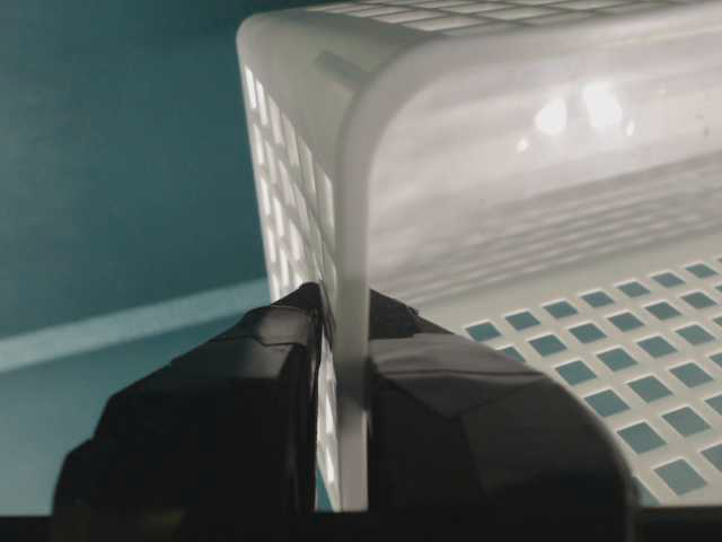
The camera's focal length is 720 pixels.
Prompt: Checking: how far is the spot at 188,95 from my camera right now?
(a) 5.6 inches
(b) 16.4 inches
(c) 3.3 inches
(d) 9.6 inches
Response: d

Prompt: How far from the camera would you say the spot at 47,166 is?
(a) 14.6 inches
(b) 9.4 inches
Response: b

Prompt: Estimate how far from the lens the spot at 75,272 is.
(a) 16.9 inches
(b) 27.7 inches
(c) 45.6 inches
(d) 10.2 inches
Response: d

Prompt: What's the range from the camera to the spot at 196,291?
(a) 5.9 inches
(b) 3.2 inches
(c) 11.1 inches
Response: c

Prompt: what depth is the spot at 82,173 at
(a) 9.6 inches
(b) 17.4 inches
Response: a

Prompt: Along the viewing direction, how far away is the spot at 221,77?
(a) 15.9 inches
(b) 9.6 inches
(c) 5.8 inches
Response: b

